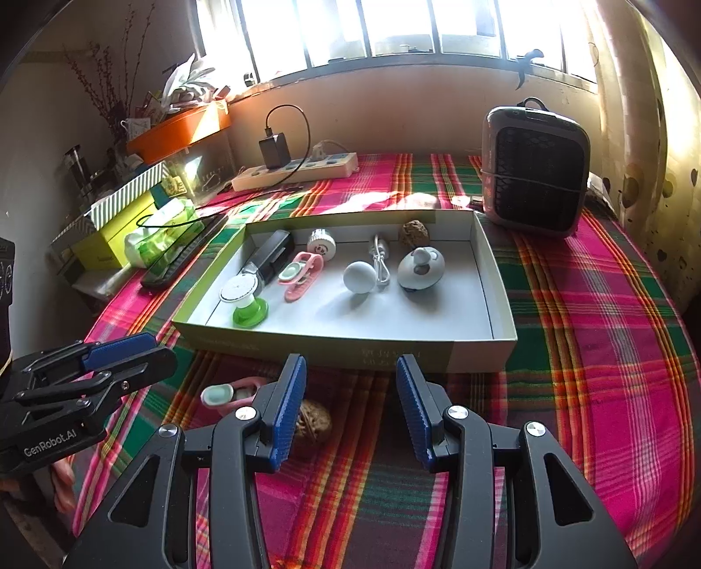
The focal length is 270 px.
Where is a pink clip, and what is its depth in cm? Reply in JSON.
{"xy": [298, 285], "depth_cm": 23.5}
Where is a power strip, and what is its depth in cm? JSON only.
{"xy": [339, 164], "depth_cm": 41.1}
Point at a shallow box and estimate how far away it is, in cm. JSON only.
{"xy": [456, 327], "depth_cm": 17.8}
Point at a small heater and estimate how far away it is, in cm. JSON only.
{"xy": [536, 152], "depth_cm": 17.8}
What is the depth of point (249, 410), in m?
0.078
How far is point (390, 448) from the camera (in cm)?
13.0
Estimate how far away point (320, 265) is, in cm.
24.3
